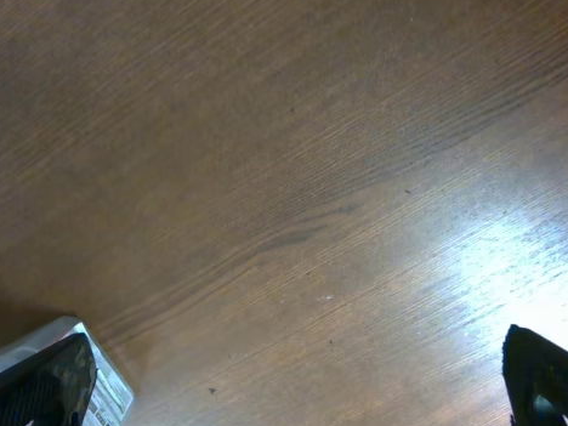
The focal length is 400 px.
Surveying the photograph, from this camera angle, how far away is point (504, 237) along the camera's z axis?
347mm

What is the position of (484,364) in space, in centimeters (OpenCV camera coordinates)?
(19.1, 14.5, 37.4)

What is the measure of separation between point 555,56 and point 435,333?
25.7 cm

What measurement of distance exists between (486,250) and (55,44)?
0.407m

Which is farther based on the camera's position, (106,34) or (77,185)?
(77,185)

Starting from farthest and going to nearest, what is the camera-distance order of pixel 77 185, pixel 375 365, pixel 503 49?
pixel 375 365 → pixel 77 185 → pixel 503 49

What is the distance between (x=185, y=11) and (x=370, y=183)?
20.7cm

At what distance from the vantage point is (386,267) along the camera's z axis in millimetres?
354

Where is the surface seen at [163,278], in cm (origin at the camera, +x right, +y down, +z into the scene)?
(-11.0, 6.0, 36.0)

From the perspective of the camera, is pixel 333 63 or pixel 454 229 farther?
pixel 454 229

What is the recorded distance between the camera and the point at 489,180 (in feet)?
1.104

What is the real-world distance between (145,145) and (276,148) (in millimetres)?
112

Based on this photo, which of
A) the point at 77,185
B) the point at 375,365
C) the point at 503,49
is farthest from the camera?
the point at 375,365

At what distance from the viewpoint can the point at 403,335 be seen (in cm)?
36.8

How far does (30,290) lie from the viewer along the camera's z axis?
0.364 m

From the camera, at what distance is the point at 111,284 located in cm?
36.1

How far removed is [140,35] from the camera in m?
0.317

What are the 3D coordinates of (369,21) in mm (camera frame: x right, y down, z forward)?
(68, -153, 312)

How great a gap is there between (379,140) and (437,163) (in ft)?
0.177

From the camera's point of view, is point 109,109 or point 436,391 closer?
point 109,109

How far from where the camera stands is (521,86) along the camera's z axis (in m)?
0.320

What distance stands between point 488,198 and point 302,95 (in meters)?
0.183

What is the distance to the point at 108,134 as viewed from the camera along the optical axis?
1.095 feet
